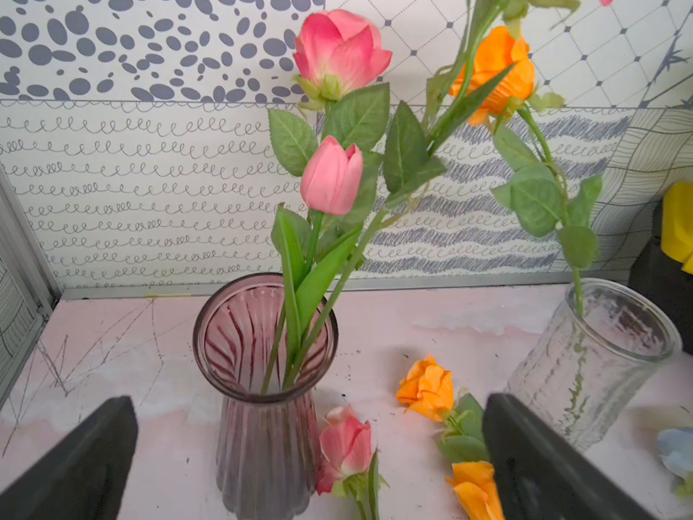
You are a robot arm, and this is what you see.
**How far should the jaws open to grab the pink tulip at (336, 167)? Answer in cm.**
3.4

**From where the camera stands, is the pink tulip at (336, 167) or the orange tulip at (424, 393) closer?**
pink tulip

